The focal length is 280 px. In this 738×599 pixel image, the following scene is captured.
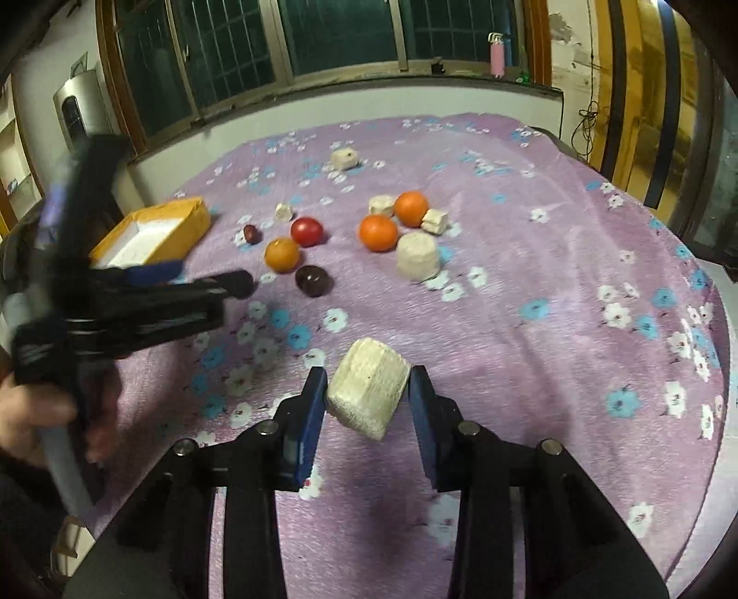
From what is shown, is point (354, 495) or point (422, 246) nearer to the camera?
point (354, 495)

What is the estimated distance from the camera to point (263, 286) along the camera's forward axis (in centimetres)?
23.6

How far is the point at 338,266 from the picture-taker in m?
0.240

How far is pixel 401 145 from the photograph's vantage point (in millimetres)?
451

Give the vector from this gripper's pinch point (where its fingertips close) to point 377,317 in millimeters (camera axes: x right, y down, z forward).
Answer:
(7, -27, 67)

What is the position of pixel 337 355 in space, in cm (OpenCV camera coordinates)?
(-1.8, 3.3, 17.9)

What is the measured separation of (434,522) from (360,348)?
3.61 inches

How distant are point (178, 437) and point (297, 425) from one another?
138 mm

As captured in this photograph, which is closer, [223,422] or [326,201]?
[223,422]

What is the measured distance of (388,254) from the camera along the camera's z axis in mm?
243

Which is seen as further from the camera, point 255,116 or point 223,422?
point 255,116

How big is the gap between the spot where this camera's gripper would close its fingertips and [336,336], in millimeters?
66

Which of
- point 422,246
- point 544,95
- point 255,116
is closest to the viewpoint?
point 422,246

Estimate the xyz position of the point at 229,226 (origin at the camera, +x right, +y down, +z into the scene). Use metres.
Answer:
(-0.179, -0.102, 0.332)

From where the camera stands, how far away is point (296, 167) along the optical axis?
0.447 m

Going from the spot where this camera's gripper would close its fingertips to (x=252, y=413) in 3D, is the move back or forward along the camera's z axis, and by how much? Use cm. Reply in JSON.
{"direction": "forward", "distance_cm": 2.7}

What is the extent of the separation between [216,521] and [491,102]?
58.94 inches

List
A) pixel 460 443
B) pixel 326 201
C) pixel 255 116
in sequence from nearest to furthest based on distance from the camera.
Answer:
pixel 460 443 → pixel 326 201 → pixel 255 116

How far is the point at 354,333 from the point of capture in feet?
0.621

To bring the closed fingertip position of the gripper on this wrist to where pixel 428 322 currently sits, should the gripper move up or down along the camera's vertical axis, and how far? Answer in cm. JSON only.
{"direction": "up", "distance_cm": 2.4}

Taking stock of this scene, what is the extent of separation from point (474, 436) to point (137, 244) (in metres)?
0.526

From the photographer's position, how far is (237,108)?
113.0 centimetres

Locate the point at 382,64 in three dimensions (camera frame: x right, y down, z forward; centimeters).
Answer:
(7.8, -115.1, 100.1)

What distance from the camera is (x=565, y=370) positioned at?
0.446 feet

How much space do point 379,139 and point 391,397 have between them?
0.535 meters

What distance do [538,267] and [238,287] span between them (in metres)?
0.230

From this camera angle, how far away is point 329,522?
108 mm
